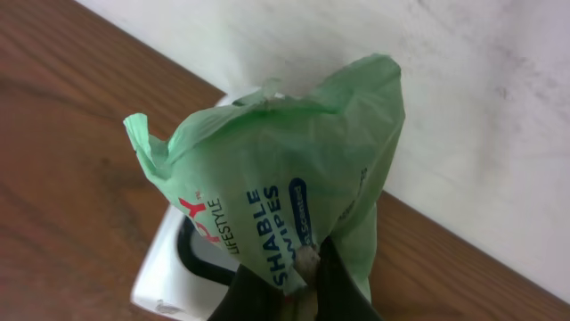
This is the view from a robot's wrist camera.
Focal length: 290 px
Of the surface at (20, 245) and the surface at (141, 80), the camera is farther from the surface at (141, 80).
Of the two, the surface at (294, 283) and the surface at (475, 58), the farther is the surface at (475, 58).
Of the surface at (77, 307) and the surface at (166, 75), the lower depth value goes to the surface at (77, 307).
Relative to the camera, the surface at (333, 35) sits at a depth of 6.5 inches.
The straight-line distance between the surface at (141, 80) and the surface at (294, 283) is 8.1 inches.
